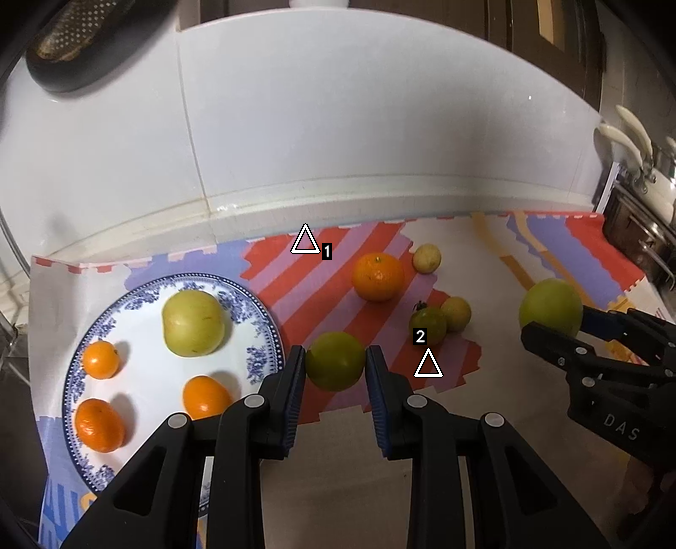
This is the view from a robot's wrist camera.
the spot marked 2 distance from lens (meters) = 0.173
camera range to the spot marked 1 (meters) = 0.267
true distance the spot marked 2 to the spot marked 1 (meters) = 0.171
